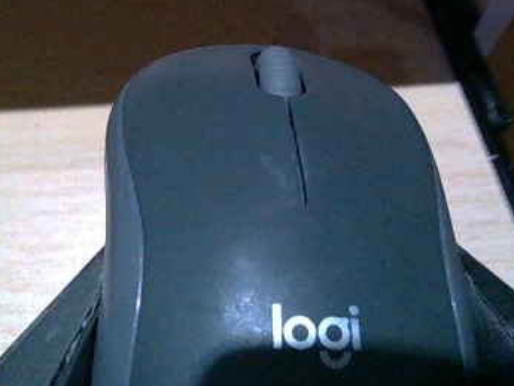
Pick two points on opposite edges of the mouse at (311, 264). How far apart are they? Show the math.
Physical size ≈ 5.1 cm
Edges: (105, 264), (461, 264)
Size in the image = 461 − 105 = 356 px
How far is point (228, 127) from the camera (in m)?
0.093
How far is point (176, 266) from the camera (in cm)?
7.9
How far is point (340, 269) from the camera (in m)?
0.079
